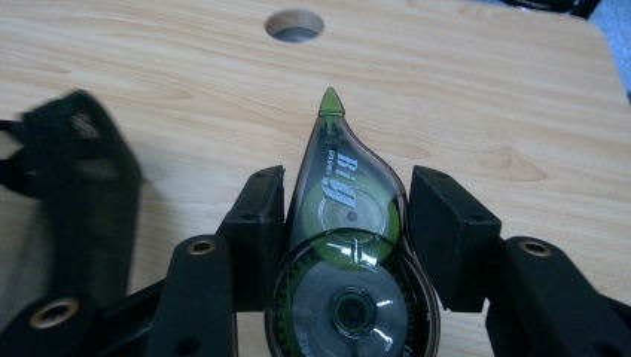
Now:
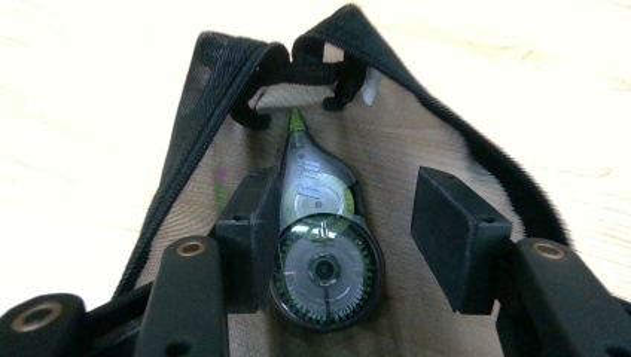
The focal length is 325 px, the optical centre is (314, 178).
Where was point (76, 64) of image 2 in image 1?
out of view
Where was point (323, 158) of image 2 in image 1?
moved
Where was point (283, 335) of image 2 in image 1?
out of view
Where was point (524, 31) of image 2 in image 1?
hidden
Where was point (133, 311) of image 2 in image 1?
on the gripper
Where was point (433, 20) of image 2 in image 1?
[252, 102]
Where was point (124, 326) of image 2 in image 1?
on the gripper
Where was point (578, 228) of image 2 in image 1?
hidden
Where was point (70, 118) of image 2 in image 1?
out of view
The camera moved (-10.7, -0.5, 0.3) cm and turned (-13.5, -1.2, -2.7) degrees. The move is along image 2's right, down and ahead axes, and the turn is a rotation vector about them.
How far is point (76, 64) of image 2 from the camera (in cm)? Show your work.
Same point in image 1: out of view, so can't triangulate
Estimated depth ≈ 18.5 cm
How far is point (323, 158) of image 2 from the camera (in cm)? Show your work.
Same point in image 1: it moved, so can't triangulate
Estimated depth ≈ 13.8 cm
